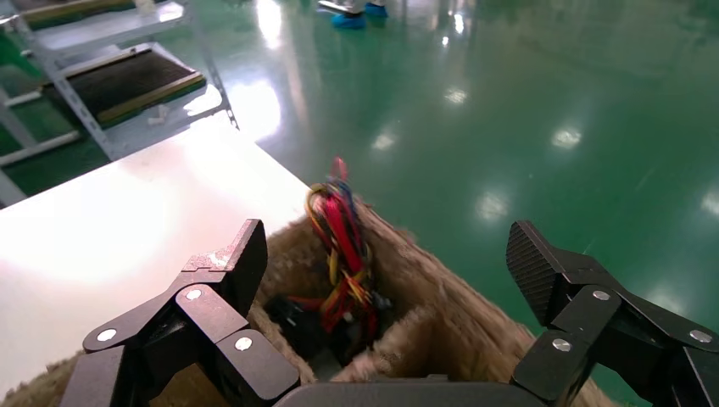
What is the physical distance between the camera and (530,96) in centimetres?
216.2

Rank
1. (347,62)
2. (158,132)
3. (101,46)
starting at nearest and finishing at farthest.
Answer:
(101,46), (158,132), (347,62)

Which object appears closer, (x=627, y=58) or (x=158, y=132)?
(x=158, y=132)

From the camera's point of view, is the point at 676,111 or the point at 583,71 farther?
the point at 583,71

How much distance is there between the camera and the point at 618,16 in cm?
295.9

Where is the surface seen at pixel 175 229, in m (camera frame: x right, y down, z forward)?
(-0.339, 0.040, 0.668)

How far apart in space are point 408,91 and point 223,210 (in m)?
1.879

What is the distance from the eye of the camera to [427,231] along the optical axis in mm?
1512

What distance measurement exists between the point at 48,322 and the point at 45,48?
989 millimetres

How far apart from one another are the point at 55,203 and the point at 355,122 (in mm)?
1593

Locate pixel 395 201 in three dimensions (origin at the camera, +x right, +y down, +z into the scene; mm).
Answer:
(147, -28, 1655)

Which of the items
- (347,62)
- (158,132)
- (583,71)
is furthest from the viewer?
(347,62)

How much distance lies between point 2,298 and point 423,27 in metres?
3.172

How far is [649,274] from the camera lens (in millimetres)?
1292

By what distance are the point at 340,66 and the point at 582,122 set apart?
1.617m

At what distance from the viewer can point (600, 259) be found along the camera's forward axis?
1353mm

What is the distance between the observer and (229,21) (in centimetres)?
361.5

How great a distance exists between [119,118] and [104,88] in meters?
0.272

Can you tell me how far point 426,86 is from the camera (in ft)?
7.747

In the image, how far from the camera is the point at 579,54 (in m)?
2.481

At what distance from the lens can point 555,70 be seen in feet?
7.706

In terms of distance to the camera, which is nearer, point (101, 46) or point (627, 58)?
point (101, 46)

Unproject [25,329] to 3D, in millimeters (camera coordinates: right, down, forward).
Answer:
(-494, 179, 538)
